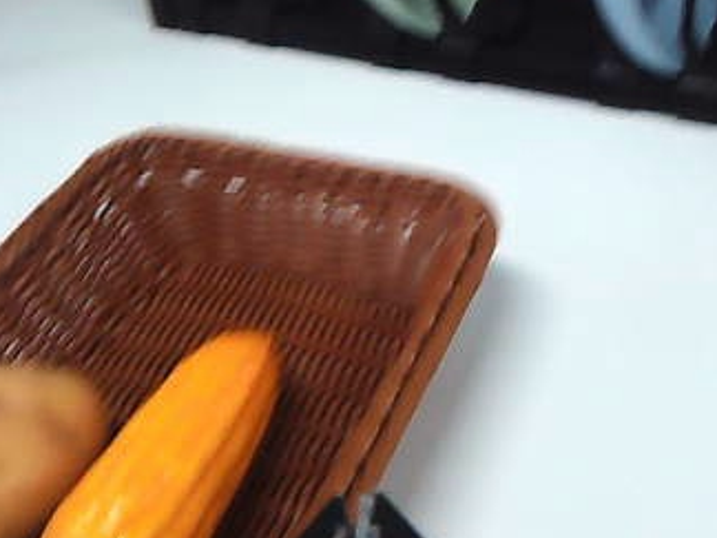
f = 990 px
The camera sees the point at (142, 395) at a depth of 41.6 cm.
The real-world distance between the point at (275, 246) and the point at (7, 102) is approximately 27.1 cm.
Measured from the camera, the point at (202, 249) is 48.4 cm away.
The camera's distance to the point at (7, 102) is greater than its distance to the point at (350, 474) by 33.1 cm.
Of the point at (275, 246) and the point at (687, 501), the lower depth value goes to the point at (687, 501).
In this image, the depth of the point at (591, 105) is roughly 58.7 cm.
